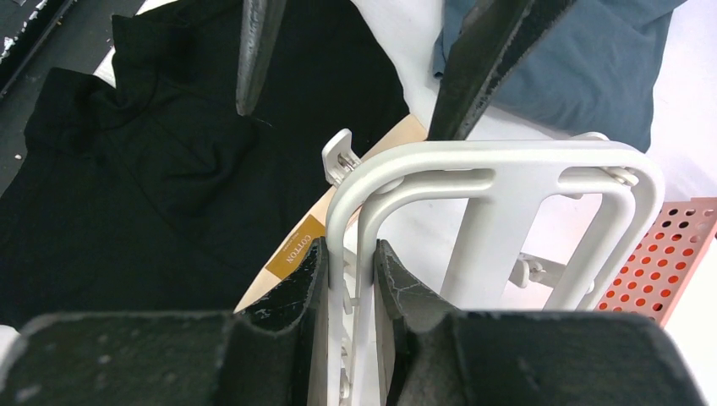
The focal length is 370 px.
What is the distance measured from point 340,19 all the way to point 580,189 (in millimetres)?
245

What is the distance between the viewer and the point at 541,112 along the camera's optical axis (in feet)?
1.110

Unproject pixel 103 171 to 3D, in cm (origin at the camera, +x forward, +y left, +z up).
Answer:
(25.9, 18.1, 2.4)

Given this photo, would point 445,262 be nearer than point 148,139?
No

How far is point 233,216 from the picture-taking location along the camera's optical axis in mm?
286

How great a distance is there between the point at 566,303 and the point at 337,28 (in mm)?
260

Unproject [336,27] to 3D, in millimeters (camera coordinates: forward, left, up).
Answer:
(302, 16, 147)

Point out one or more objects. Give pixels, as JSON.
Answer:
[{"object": "hanger", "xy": [507, 161]}]

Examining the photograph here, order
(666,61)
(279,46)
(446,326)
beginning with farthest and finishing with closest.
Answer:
1. (666,61)
2. (279,46)
3. (446,326)

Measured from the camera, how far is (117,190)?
262mm

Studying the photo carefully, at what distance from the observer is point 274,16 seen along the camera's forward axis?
0.115 meters

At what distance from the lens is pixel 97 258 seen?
262 mm

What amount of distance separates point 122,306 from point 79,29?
203mm

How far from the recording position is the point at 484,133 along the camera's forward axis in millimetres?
349

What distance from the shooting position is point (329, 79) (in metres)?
0.302

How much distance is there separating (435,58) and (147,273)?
0.293 metres

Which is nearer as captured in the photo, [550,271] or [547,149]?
[547,149]

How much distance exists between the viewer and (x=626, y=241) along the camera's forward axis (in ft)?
0.510
